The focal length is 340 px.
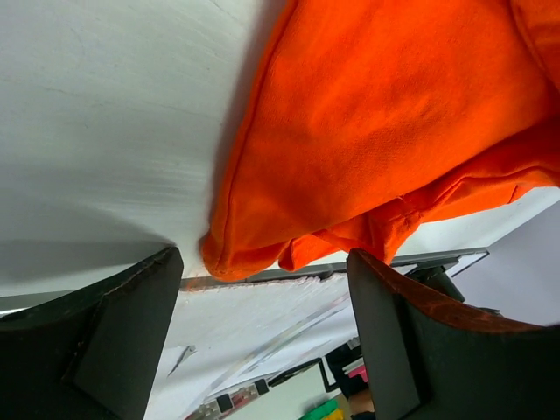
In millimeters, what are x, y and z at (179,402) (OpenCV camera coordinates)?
(-151, 304, 549)

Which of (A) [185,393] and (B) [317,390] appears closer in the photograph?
(A) [185,393]

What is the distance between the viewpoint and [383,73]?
10.0cm

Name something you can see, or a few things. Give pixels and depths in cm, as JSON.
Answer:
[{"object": "hem", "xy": [245, 254], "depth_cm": 15.6}]

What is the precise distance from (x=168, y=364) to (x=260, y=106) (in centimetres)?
30.3

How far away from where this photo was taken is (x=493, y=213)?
16.32 inches

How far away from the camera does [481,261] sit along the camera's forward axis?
0.73 metres

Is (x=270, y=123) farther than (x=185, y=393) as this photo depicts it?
No

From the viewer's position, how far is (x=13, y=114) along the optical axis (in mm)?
72

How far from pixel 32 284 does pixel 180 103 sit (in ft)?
0.29

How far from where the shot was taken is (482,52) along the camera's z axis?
0.328ft

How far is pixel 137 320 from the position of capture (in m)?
0.11

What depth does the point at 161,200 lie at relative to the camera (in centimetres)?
11.7

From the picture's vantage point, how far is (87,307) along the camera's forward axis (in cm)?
8.0

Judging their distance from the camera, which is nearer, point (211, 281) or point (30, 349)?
point (30, 349)

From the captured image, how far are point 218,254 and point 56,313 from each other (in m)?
0.08

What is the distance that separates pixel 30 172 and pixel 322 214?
0.10 m

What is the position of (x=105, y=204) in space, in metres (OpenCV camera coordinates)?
(-0.052, -0.003, 0.106)
